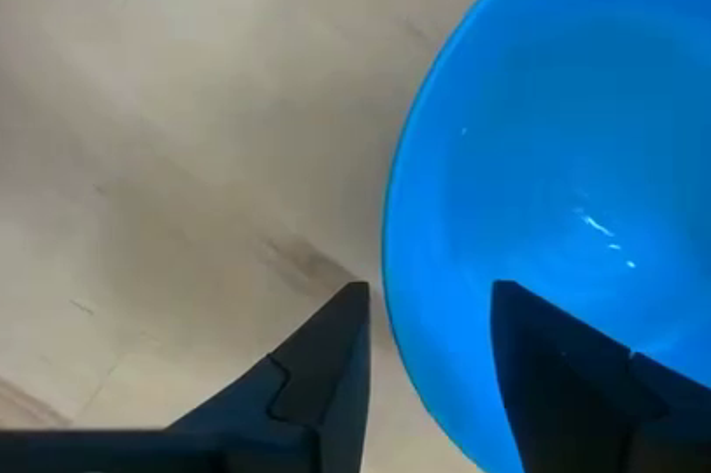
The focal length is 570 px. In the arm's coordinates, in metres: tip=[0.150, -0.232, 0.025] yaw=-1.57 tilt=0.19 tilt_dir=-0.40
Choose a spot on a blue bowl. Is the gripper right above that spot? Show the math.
Blue bowl: at (675, 156)
Where the gripper would land: (434, 291)
Gap right in the picture: about 0.064 m
Gap up in the picture: about 0.027 m
Picture right, in the arm's axes = (cos(yaw), sin(yaw)) = (cos(-1.57), sin(-1.57)) = (0.001, -1.000)
Picture up, in the arm's axes = (-sin(yaw), cos(yaw)) = (1.000, 0.001)
Move = gap right * picture right + gap up * picture up = 0.064 * (0.001, -1.000) + 0.027 * (1.000, 0.001) = (0.027, -0.064) m
Target = tip + move = (0.150, -0.232) + (0.027, -0.064) = (0.177, -0.296) m
Distance to move = sqrt(0.027^2 + (-0.064)^2) = 0.069 m
Lined up (within 0.02 m)? 0.069 >= 0.02, so no
